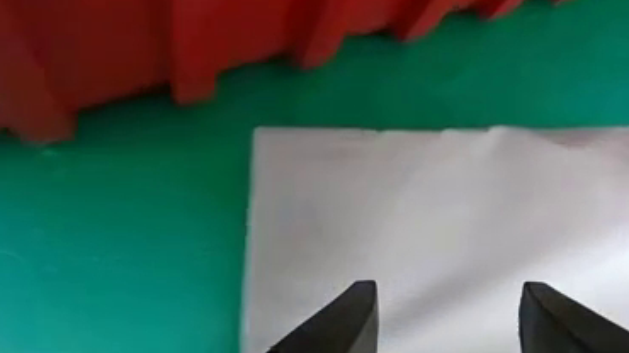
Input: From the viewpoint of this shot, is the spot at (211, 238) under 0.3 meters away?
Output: yes
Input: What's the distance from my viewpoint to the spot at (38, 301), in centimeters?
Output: 12.6 centimeters
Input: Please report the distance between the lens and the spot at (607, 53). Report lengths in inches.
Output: 7.4 inches
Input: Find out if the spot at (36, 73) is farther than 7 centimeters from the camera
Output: yes
